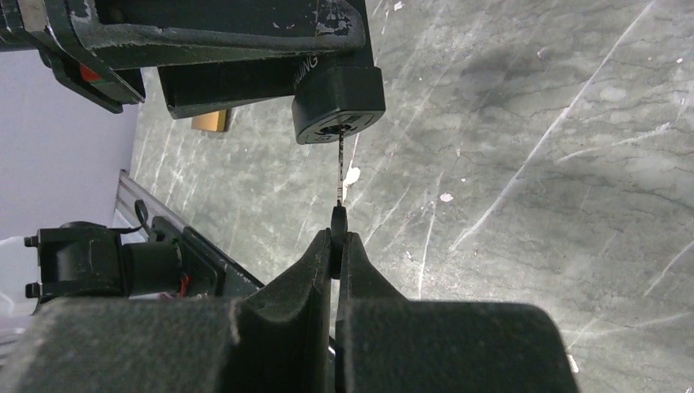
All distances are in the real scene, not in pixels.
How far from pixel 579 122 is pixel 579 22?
0.051 meters

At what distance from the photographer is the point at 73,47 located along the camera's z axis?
0.276 feet

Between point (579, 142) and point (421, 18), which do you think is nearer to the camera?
point (579, 142)

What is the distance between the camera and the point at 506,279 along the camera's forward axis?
195 mm

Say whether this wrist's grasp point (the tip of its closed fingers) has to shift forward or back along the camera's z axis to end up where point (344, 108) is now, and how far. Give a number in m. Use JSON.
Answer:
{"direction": "back", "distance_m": 0.022}

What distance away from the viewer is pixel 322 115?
0.438 feet

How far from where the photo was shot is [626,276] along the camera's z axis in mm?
161

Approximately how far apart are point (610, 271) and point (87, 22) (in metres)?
0.215

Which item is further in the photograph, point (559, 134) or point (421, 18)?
point (421, 18)

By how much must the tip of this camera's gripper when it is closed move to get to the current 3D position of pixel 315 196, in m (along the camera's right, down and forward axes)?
(-0.026, -0.017, 0.150)

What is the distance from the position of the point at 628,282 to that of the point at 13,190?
0.747m

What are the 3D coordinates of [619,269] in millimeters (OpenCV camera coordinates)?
(123, 35, 163)

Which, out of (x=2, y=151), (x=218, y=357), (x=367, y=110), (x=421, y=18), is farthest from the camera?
(x=2, y=151)

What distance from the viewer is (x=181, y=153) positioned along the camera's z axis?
1.571 ft

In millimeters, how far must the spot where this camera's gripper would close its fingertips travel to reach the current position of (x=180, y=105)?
96

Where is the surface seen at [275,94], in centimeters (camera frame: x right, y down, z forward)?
(-3.8, -4.9, 17.2)

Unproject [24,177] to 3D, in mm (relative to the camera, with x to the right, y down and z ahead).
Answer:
(-506, -27, 540)

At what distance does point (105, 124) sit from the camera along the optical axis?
593mm

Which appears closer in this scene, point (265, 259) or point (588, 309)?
point (588, 309)

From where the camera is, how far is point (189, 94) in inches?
6.38

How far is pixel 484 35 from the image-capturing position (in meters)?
0.210

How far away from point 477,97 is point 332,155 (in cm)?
12.3

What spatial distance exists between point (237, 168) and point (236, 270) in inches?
4.29

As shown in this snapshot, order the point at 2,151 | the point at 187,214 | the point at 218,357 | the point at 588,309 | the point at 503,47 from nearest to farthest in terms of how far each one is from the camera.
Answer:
the point at 218,357 → the point at 588,309 → the point at 503,47 → the point at 187,214 → the point at 2,151

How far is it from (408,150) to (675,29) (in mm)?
141

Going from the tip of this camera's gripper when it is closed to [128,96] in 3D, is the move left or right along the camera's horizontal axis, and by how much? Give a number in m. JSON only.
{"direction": "left", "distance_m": 0.077}

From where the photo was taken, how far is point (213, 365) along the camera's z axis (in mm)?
30
